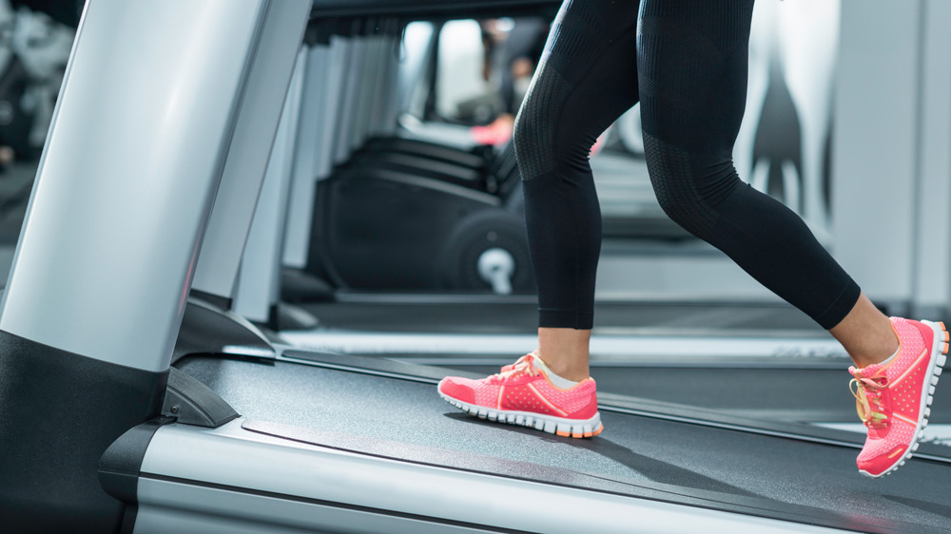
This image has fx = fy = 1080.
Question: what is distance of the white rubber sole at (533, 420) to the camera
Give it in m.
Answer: The depth is 1.691 m.

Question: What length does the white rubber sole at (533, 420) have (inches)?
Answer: Probably 10.1 in.

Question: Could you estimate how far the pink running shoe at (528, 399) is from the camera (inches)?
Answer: Roughly 66.1 in.

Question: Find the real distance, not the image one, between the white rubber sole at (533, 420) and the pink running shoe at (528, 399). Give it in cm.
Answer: They're about 3.7 cm apart.

